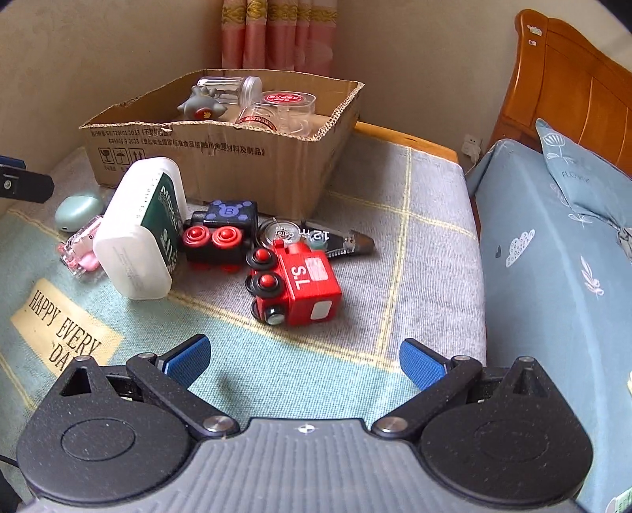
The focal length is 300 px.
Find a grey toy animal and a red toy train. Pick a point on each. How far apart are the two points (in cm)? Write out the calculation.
Grey toy animal: pixel (200, 107), depth ≈ 29.0 cm
Red toy train: pixel (292, 283), depth ≈ 16.4 cm
Gap in the image plane ≈ 23.0 cm
Depth gap = 29.0 - 16.4 = 12.6 cm
Total distance = √(gap in the image plane² + depth gap²) = √(23.0² + 12.6²) = 26.2 cm
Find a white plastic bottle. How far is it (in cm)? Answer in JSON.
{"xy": [134, 246], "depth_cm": 14.4}
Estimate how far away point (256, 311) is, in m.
0.18
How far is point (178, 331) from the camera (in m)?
0.17
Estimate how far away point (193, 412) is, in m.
0.06
